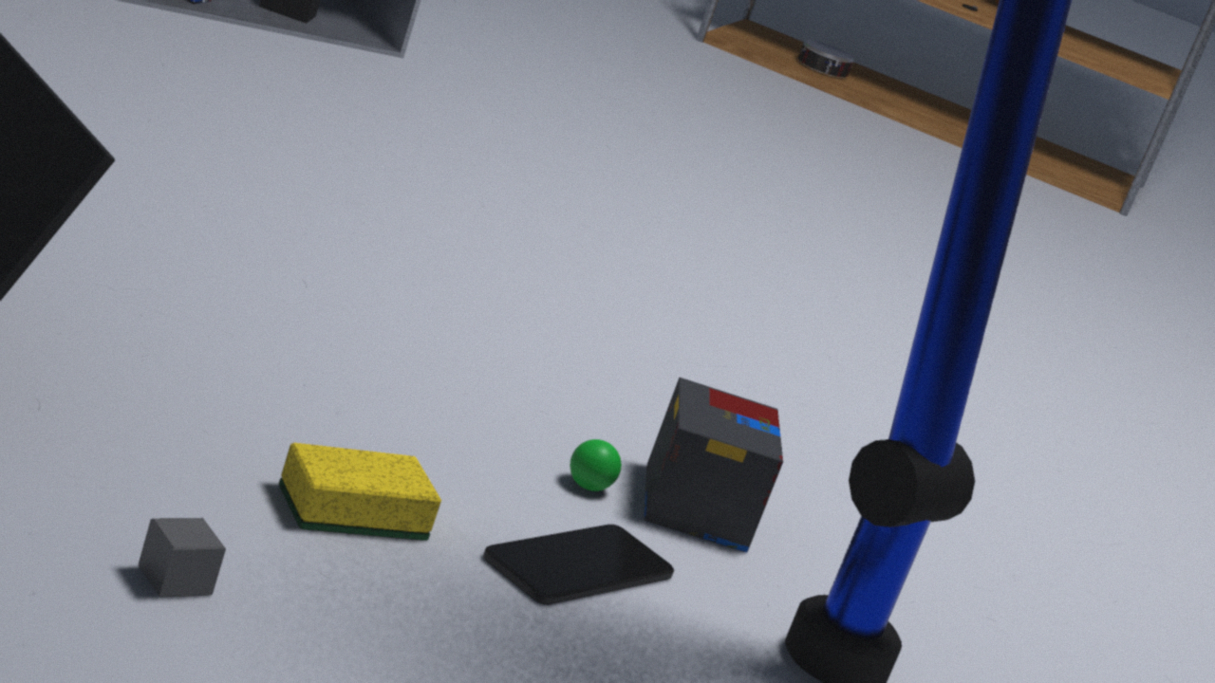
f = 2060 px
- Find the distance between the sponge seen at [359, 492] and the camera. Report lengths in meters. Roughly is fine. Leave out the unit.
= 1.4
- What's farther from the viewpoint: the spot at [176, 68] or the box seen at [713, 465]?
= spot at [176, 68]
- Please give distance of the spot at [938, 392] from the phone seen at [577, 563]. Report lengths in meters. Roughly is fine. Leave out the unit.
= 0.3
